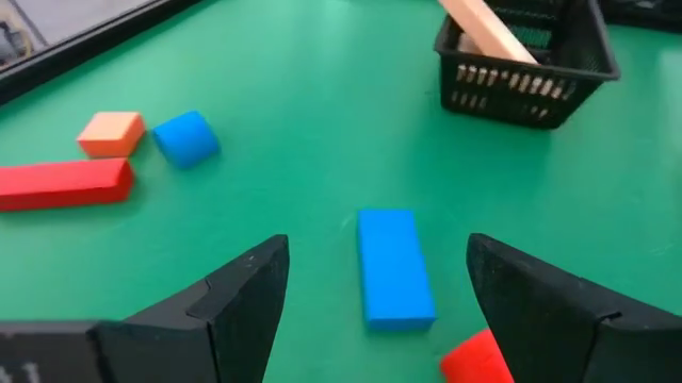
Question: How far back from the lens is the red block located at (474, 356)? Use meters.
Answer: Its depth is about 0.134 m.

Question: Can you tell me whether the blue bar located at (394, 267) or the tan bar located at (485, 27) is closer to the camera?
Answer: The blue bar, it seems.

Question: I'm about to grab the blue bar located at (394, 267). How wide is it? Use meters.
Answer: Best guess: 0.031 m.

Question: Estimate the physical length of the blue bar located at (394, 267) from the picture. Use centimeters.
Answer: Estimated 6.1 cm.

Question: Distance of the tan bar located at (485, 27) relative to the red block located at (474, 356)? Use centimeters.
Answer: Roughly 20.5 cm in a straight line.

